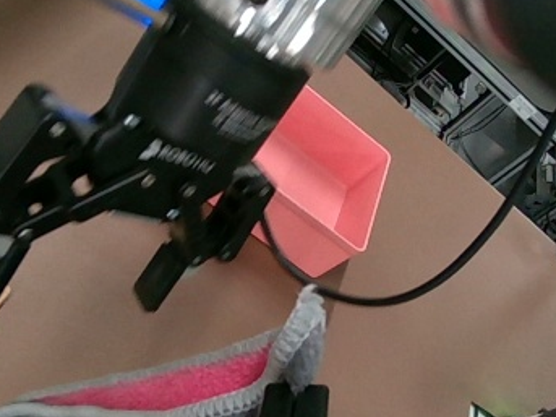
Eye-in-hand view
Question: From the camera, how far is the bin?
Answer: I'd estimate 43.1 in.

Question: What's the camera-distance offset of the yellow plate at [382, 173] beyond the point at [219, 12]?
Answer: This photo doesn't show any yellow plate.

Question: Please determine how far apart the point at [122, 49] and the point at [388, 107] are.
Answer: ~25.2 in

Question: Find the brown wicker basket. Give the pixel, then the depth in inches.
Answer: No brown wicker basket in view, so I can't say.

